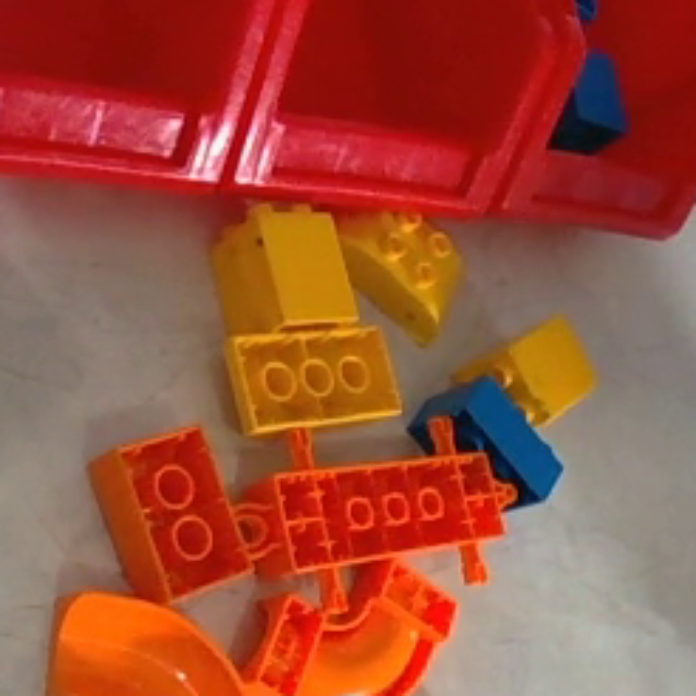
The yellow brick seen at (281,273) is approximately 43 millimetres in width.
